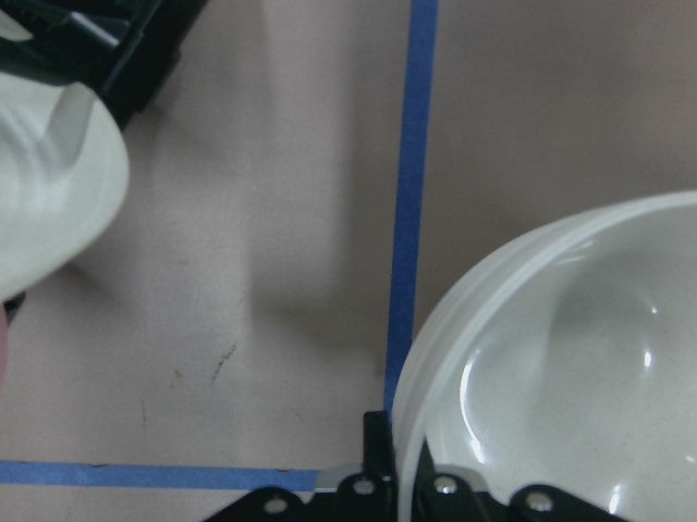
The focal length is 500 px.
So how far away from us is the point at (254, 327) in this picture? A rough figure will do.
About 199 millimeters from the camera.
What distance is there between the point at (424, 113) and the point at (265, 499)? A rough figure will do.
roughly 143 millimeters
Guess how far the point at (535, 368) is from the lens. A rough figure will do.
Approximately 197 millimeters.
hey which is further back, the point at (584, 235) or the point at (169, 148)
The point at (169, 148) is further.
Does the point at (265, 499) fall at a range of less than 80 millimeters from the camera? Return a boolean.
false
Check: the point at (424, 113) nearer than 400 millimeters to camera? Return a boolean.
true
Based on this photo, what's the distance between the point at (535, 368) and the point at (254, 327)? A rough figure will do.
approx 111 millimeters
